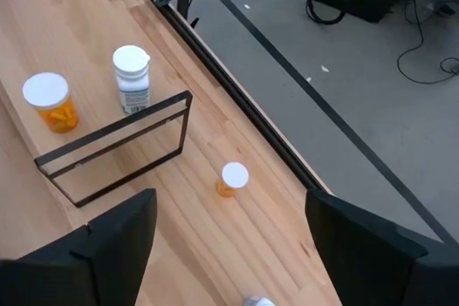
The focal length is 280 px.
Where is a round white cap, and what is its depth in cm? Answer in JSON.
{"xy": [234, 171], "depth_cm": 46.6}
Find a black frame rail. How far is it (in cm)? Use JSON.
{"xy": [184, 96], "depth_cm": 37.1}
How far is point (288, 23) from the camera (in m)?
2.034
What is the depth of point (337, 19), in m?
2.072
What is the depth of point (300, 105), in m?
1.719
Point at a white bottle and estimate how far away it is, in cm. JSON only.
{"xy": [132, 58], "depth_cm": 31.9}
